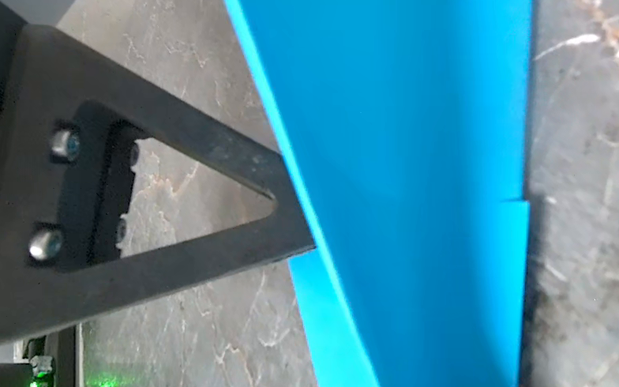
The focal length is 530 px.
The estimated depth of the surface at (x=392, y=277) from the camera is 9.3 cm.
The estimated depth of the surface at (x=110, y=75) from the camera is 13.4 cm.
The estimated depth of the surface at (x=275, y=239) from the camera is 13.8 cm.
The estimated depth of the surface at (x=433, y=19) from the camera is 11.0 cm.
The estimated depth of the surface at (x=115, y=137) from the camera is 15.3 cm.
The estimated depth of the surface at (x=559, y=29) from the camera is 9.3 cm.
